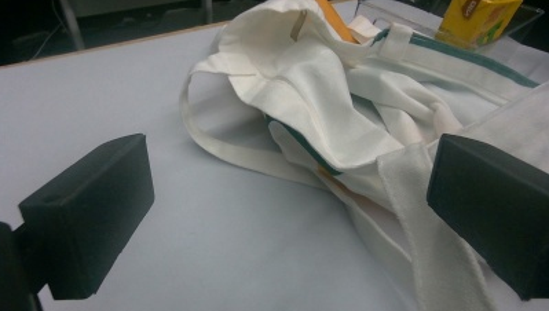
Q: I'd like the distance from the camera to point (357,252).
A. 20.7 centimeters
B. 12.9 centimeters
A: A
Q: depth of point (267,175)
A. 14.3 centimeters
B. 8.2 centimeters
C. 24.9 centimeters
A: C
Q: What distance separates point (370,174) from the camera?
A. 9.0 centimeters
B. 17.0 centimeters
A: B
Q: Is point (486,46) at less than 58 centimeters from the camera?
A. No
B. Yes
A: B
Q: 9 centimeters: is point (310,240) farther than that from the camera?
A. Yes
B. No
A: A
